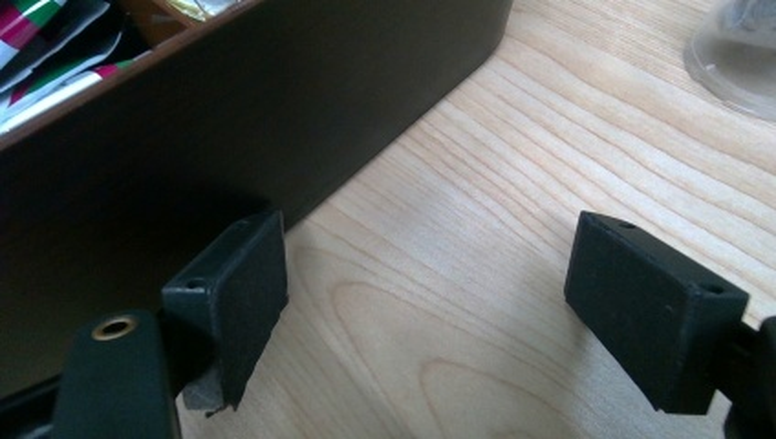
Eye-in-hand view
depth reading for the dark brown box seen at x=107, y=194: 6cm
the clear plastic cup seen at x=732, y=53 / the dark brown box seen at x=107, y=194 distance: 19cm
